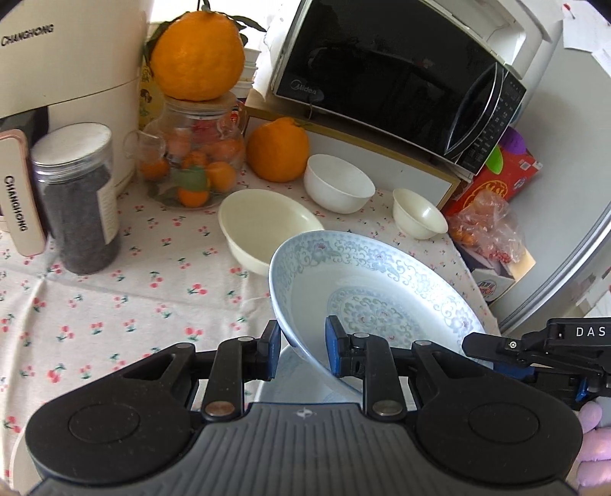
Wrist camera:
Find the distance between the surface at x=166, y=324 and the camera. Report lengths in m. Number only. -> 0.221
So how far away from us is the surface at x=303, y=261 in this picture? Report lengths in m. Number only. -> 0.201
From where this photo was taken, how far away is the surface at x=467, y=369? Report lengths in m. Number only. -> 0.075
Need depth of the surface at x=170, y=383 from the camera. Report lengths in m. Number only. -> 0.068
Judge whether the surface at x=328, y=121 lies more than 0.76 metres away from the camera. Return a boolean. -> False
